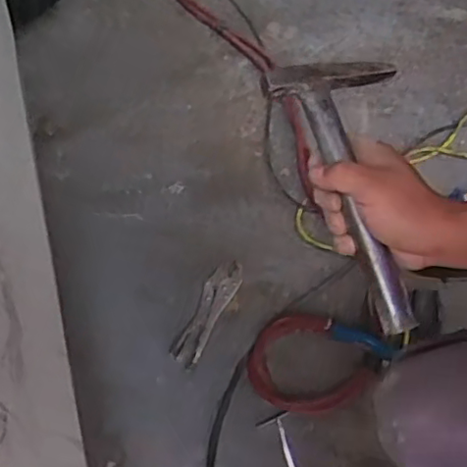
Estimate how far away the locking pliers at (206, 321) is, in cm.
108.7
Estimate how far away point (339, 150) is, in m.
0.480
